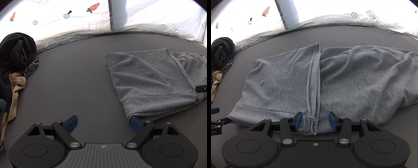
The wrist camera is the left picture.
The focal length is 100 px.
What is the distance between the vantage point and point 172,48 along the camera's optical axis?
34.7 centimetres

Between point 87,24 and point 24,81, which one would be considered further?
point 87,24

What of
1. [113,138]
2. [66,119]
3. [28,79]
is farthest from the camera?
[28,79]

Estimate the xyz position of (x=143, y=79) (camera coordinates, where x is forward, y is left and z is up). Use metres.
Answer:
(0.222, -0.097, 0.037)

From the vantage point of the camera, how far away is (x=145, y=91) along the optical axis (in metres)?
0.21

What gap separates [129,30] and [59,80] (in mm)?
438

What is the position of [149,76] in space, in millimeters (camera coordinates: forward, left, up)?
(229, -120, 48)

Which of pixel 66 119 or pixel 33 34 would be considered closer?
pixel 66 119

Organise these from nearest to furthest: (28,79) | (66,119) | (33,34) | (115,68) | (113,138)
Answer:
(113,138)
(66,119)
(115,68)
(28,79)
(33,34)

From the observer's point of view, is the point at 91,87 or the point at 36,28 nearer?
the point at 91,87

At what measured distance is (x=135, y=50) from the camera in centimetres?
33.3

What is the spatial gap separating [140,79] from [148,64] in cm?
6.9

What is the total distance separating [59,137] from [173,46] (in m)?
0.57

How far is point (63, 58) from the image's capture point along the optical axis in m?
0.35

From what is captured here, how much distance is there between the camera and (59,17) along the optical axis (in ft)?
1.08

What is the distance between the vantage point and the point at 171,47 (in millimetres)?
350

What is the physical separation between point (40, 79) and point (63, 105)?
0.17 m

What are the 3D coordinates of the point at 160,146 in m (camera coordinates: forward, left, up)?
(0.053, -0.041, -0.037)

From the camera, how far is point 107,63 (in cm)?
27.5

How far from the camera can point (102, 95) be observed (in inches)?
9.34

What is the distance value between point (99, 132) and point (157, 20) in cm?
65.3

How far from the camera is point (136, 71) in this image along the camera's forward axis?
24.2cm

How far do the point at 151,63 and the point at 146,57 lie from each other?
0.100 feet
